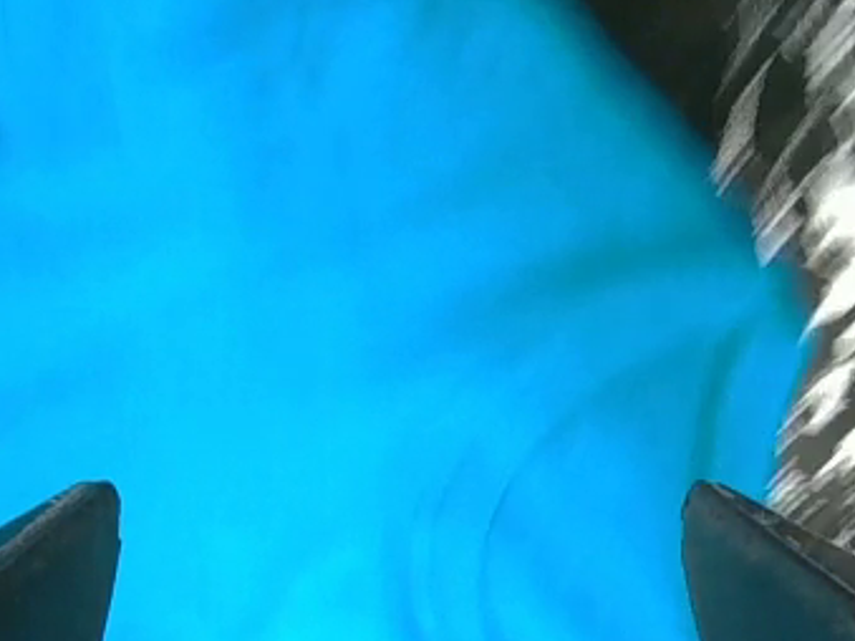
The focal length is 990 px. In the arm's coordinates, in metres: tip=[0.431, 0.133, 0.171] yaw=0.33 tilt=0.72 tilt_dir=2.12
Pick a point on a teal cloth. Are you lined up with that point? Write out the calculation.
Teal cloth: pixel (228, 193)
Spot straight below the gripper: (501, 354)
Gap right in the image ~ -0.085 m
Gap up in the image ~ 0.049 m
Image right, in the arm's axes = (cos(yaw), sin(yaw)) = (cos(0.33), sin(0.33)) = (0.946, 0.324)
Image up, in the arm's axes = (-sin(yaw), cos(yaw)) = (-0.324, 0.946)
Move = gap right * image right + gap up * image up = -0.085 * (0.946, 0.324) + 0.049 * (-0.324, 0.946) = (-0.096, 0.019) m
Goal = tip + move = (0.431, 0.133) + (-0.096, 0.019) = (0.335, 0.152) m
Distance to move = sqrt((-0.096)**2 + 0.019**2) = 0.098 m
Lined up (within 0.02 m)? 0.098 >= 0.02, so no
